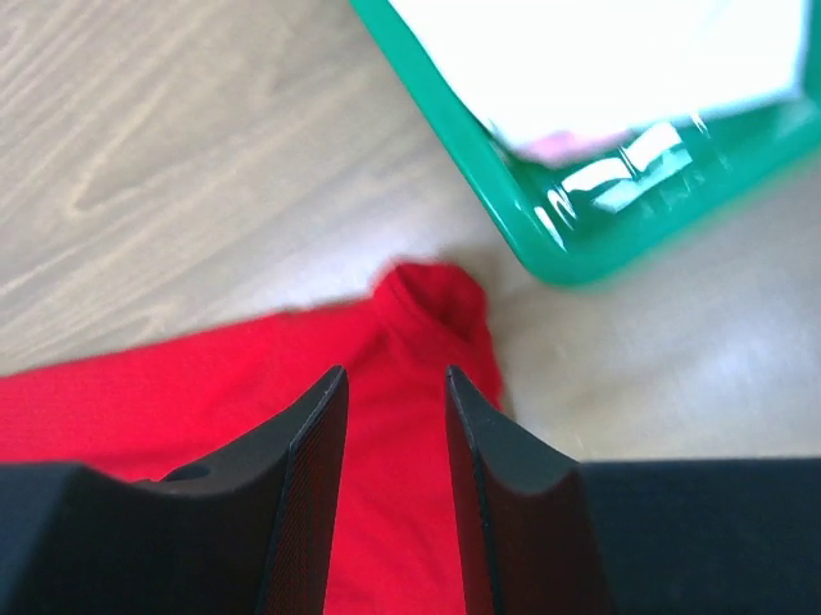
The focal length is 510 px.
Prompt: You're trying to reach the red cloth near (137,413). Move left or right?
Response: left

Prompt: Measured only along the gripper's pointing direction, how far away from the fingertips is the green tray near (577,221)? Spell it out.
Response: seven centimetres

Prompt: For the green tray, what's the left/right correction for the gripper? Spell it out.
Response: right: seven centimetres

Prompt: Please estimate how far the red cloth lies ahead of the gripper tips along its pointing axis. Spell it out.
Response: six centimetres

